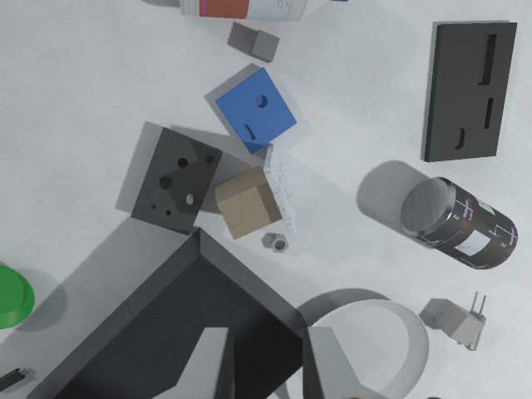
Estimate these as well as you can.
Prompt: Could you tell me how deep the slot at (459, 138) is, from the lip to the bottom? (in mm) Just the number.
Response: 4

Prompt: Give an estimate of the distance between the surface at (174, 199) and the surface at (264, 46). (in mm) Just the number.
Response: 174

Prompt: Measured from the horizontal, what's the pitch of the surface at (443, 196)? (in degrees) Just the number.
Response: 90

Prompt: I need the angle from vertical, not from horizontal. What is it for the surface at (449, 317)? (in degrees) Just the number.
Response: 0

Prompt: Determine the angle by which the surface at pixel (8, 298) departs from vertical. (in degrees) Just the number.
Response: 90

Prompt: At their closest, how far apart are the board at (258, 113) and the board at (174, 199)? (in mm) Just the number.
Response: 23

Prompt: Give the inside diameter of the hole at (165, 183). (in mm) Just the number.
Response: 14

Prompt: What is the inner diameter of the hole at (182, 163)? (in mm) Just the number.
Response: 11

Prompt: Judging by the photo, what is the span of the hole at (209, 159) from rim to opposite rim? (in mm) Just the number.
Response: 8

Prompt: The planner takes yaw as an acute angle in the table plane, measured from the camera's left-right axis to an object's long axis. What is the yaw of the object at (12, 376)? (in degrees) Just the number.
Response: 28

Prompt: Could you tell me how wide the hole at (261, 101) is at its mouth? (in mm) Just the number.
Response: 13

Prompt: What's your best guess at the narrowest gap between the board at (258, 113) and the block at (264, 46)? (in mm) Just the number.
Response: 6

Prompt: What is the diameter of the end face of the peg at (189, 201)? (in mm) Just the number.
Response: 7

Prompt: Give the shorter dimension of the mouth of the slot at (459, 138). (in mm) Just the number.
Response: 14

